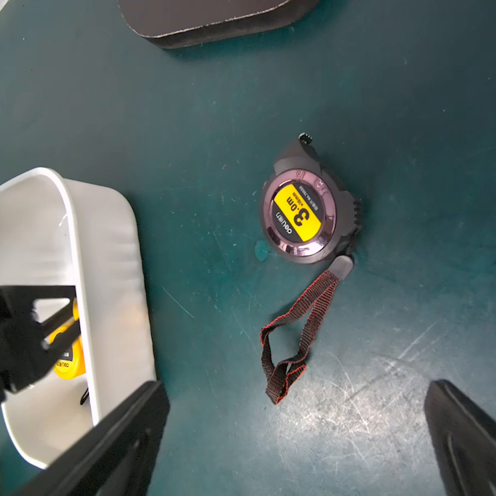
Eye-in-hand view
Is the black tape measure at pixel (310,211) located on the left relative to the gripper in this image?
Nope
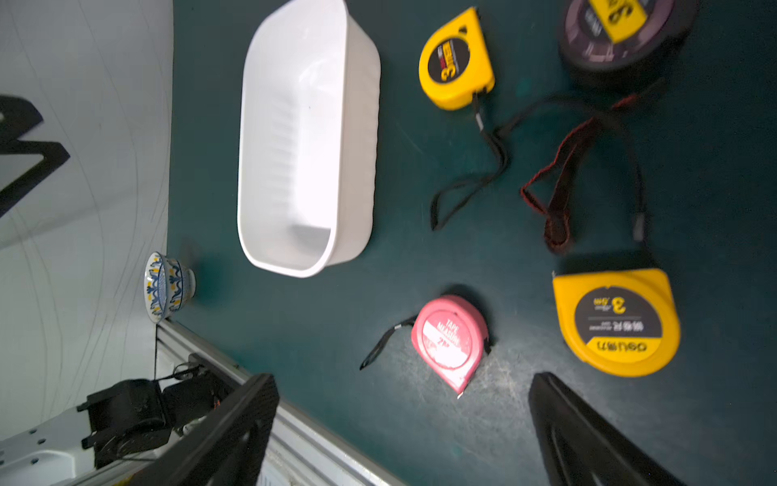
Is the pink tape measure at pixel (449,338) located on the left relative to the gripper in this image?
Nope
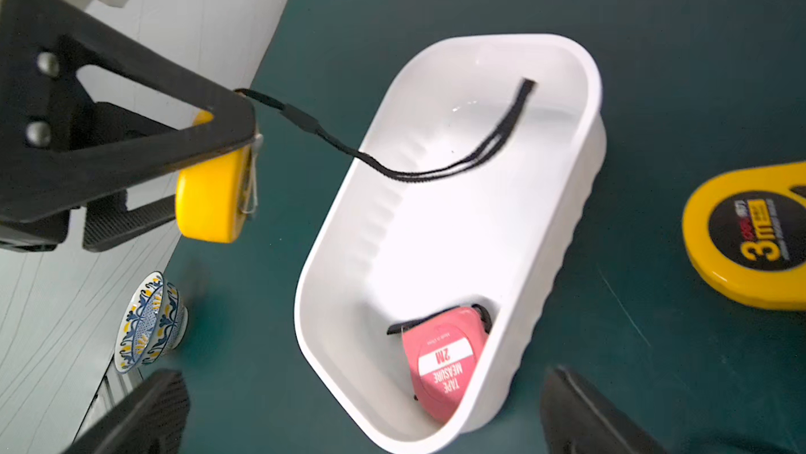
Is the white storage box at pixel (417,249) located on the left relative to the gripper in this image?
Nope
